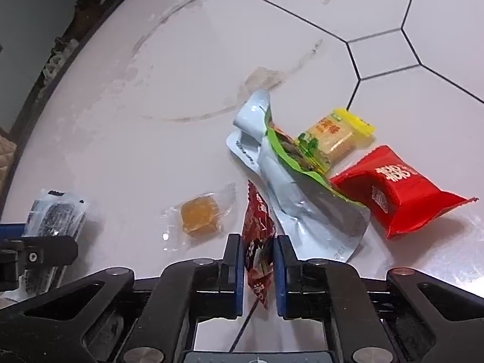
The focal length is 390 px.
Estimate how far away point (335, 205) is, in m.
0.18
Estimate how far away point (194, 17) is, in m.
0.40
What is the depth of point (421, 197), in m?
0.16
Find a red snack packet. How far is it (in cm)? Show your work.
Pixel: (396, 193)
Edge pixels: (383, 225), (415, 170)
Size in pixels = √((415 - 383)² + (225 - 170)²) = 64 px
Actual size ≈ 2.9 cm
Depth = focal length × actual size / size in pixels = 390 × 2.9 / 64 = 17.7 cm
